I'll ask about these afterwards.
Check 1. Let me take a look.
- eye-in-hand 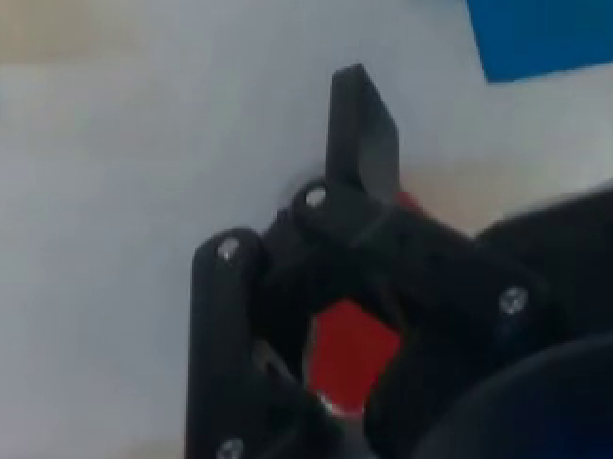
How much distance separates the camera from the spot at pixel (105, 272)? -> 41.3 cm
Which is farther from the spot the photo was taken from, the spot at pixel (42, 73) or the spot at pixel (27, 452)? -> the spot at pixel (27, 452)
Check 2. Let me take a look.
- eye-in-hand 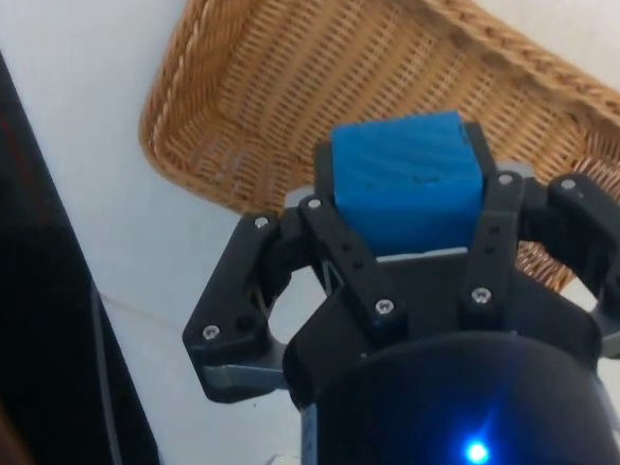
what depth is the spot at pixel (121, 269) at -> 56.8 cm
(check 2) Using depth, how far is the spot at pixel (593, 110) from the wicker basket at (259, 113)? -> 20.8 cm
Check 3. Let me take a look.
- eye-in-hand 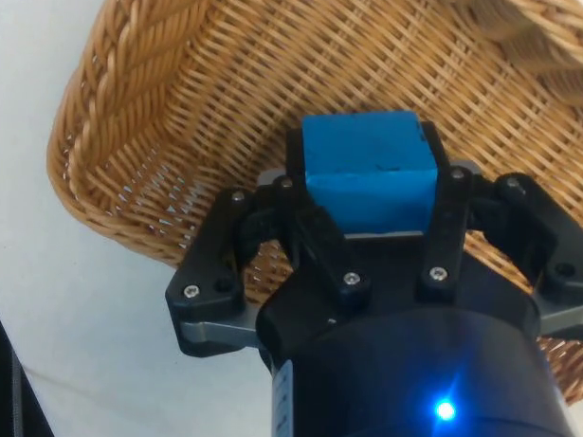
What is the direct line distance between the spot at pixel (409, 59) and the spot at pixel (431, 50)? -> 1.0 cm
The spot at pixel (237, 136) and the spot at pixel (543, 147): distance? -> 14.9 cm
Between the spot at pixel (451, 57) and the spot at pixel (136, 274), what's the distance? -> 23.3 cm
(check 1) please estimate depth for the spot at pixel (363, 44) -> 34.4 cm
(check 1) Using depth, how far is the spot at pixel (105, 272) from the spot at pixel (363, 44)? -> 13.1 cm
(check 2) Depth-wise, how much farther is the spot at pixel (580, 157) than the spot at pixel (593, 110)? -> 6.6 cm
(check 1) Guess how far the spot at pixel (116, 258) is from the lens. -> 40.8 cm
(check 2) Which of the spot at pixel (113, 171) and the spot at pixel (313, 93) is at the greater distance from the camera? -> the spot at pixel (113, 171)
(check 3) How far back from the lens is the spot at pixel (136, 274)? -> 37.4 cm
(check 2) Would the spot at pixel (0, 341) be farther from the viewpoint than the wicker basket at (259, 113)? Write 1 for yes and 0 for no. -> 1
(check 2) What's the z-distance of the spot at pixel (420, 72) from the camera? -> 41.2 cm
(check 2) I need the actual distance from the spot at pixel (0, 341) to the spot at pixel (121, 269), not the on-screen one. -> 114.1 cm
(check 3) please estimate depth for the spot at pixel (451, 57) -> 25.9 cm
